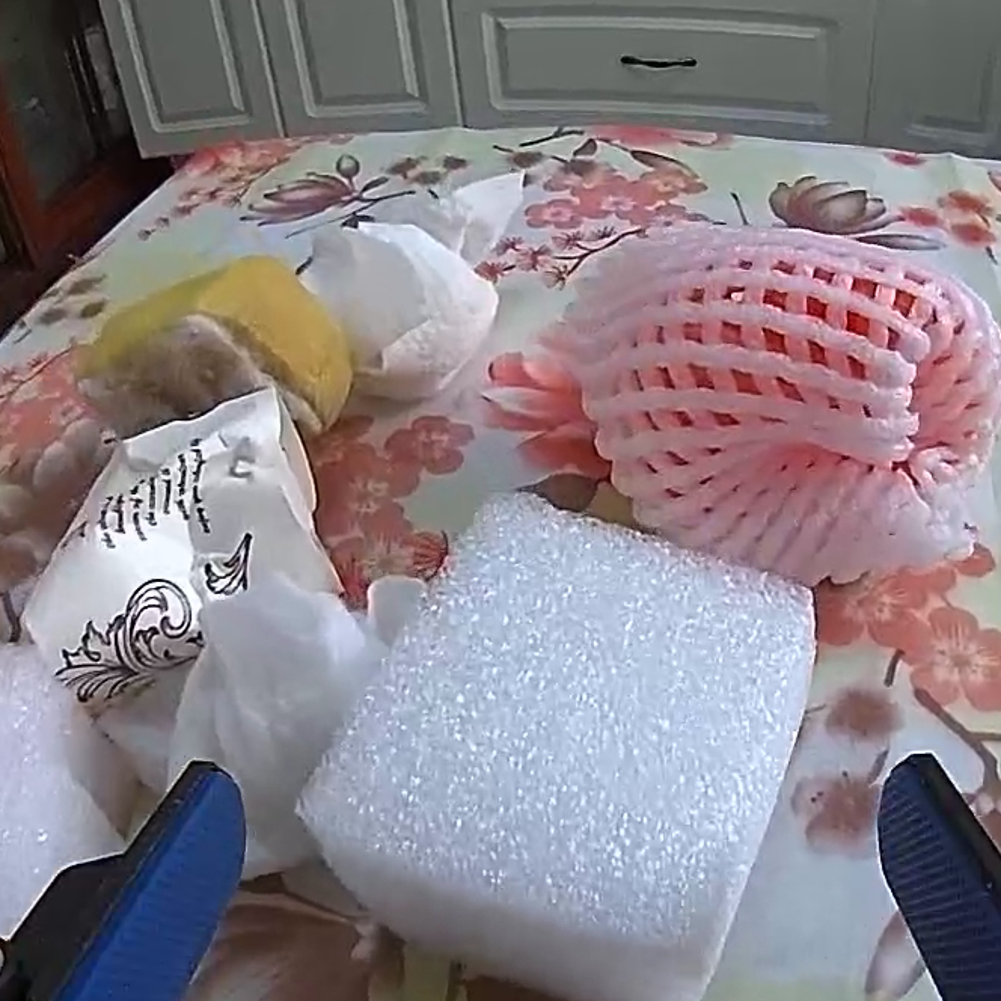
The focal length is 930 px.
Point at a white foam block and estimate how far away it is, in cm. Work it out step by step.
Position in the image: (560, 727)
Opposite edges: (366, 691), (769, 822)
Span in pixels = sqrt((769 - 366)^2 + (822 - 691)^2) = 424 px
True span: about 6.3 cm
Depth = focal length * true span / span in pixels = 930 * 6.3 / 424 = 13.8 cm
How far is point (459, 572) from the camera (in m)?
0.15
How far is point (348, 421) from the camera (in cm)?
26.5
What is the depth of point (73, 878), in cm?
8.5
